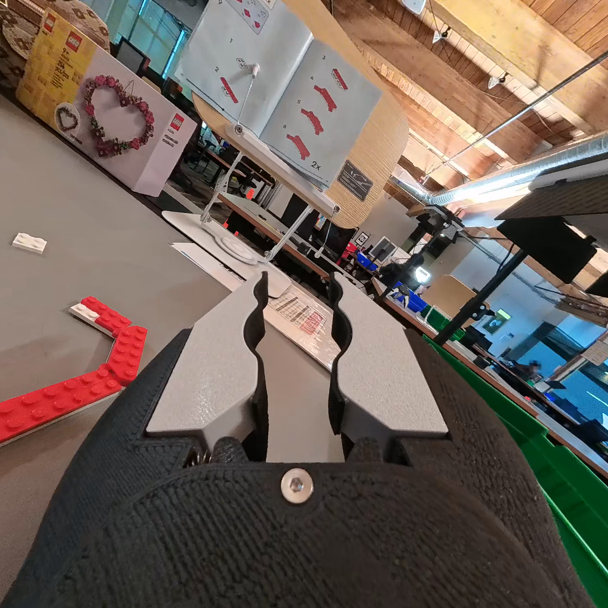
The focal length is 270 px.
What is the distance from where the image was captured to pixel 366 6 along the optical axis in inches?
140.06

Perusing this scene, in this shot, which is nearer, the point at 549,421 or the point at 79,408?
the point at 79,408

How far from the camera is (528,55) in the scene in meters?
2.509

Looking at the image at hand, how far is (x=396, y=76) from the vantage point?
14.602 feet

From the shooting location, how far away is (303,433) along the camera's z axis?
22.4 centimetres

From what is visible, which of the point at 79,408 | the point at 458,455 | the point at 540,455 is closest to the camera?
the point at 458,455

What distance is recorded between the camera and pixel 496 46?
252.5 cm

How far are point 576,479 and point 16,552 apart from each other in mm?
469

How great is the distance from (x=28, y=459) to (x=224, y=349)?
0.337 feet

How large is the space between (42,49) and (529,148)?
16.850ft

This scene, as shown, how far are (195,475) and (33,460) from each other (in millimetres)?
112

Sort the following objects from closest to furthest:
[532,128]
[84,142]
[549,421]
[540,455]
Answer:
[540,455]
[84,142]
[549,421]
[532,128]

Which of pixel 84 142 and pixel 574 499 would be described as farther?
pixel 84 142

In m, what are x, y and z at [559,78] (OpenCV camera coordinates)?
(2.376, -2.102, 2.531)

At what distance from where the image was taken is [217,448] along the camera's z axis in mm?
60

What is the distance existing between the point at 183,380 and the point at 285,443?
0.501 feet

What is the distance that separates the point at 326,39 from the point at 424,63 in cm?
460.0

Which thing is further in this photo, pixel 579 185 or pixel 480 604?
pixel 579 185

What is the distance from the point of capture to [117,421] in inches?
2.56

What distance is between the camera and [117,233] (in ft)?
0.944

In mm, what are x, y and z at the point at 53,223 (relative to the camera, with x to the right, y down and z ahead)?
(-223, -71, 234)

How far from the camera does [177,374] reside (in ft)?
0.254

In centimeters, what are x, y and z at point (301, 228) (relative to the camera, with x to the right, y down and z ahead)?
(-3.7, -77.0, 274.4)
